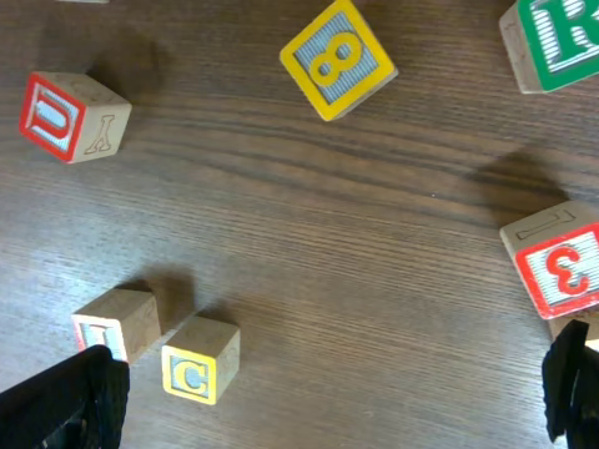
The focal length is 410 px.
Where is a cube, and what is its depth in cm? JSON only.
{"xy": [75, 114], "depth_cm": 17.3}
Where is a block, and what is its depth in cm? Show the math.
Pixel: (336, 61)
Endpoints: (309, 23), (365, 97)
Size in pixels = sqrt((365 - 309)^2 + (97 - 23)^2) = 93 px
Real size ≈ 3.1 cm
Depth = focal length * real size / size in pixels = 410 * 3.1 / 93 = 13.7 cm
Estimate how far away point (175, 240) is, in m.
0.215
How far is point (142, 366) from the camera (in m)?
0.250
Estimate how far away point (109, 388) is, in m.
0.086
